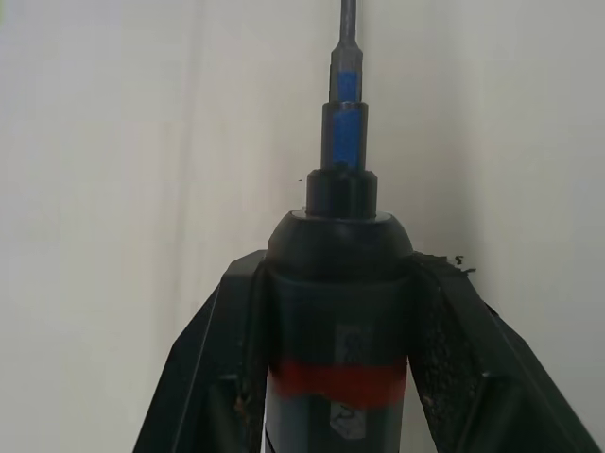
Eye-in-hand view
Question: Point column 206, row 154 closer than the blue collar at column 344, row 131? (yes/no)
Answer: no

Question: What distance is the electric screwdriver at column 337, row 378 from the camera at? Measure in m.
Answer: 0.076

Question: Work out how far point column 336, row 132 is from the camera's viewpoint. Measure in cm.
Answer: 8.0

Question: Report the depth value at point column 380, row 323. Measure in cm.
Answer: 7.5

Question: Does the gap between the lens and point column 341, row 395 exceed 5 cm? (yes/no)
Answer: yes

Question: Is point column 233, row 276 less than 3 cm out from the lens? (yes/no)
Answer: no

